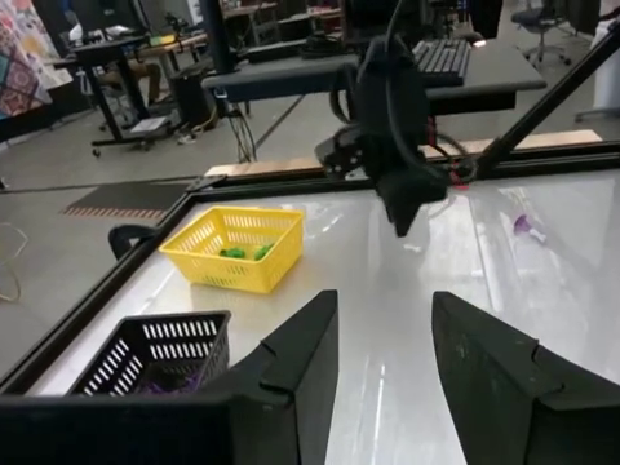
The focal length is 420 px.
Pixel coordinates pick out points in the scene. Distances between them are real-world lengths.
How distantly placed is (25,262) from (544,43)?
16.498 ft

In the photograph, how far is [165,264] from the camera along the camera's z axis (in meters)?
0.604

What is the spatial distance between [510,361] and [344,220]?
546 millimetres

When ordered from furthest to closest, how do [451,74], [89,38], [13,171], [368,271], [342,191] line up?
[13,171], [89,38], [451,74], [342,191], [368,271]

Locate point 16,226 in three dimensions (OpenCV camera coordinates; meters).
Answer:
(-2.105, -0.041, 3.198)

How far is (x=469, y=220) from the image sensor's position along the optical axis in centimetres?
54.3

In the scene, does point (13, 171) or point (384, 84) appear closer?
point (384, 84)

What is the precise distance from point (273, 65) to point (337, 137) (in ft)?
2.358

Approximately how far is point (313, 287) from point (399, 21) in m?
0.292

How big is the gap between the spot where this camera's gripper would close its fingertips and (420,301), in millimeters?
340

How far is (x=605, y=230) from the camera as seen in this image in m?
0.464

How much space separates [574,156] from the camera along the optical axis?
0.614m

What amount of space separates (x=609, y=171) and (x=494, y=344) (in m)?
0.662

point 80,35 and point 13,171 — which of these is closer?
point 80,35

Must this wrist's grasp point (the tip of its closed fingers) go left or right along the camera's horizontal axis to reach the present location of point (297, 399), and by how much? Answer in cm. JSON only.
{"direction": "left", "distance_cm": 2.2}

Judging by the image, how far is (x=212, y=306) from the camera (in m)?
0.500

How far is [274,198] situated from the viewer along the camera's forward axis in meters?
0.722

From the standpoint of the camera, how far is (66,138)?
5224 mm

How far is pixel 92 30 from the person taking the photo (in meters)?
3.843

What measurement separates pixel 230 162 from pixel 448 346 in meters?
3.555

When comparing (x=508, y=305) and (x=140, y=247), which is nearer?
(x=508, y=305)

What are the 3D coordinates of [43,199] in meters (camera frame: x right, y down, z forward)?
(-2.147, -0.266, 3.579)

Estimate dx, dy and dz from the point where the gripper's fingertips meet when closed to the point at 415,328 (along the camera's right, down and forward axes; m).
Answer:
(0.083, 0.074, 0.291)

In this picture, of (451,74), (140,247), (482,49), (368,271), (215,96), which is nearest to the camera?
(368,271)

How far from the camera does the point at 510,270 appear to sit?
1.447ft

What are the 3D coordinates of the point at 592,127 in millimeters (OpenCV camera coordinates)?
(1957, -732, 2719)

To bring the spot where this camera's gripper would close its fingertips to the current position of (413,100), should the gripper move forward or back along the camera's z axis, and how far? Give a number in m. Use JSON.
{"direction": "forward", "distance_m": 0.238}
